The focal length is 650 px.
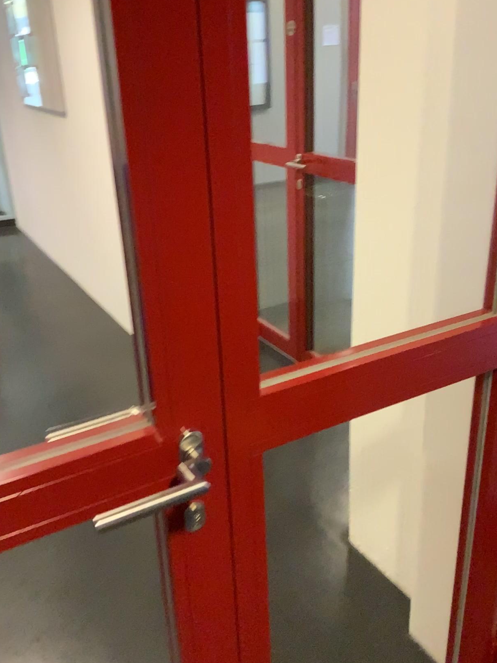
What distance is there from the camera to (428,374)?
1041mm

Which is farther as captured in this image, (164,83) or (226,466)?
(226,466)

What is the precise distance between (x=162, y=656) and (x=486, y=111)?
160 cm

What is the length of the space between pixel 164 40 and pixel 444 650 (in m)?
1.42

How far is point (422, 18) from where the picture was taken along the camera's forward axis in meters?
1.45

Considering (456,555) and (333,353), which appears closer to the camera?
(333,353)

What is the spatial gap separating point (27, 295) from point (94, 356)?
4.17ft

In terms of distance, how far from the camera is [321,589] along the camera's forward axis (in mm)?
2016

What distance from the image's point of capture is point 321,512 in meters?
2.33

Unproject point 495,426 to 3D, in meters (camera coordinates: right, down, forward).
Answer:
(0.46, 0.18, 1.20)

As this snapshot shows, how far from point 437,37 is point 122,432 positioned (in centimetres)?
104

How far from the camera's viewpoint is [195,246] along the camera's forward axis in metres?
0.76

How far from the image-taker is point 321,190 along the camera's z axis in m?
3.06

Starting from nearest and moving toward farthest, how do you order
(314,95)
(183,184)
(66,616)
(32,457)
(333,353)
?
(183,184)
(32,457)
(333,353)
(66,616)
(314,95)

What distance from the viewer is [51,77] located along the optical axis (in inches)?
159

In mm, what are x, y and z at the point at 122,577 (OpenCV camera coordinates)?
(-404, 785, 2105)

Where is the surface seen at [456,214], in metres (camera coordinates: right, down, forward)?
(0.44, -0.24, 1.36)

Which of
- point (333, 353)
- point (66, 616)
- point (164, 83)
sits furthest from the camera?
point (66, 616)

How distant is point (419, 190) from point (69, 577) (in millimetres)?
1604

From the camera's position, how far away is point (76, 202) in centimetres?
420

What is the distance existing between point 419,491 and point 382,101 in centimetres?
101

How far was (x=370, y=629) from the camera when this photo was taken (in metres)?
1.86

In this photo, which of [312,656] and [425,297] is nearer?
[425,297]
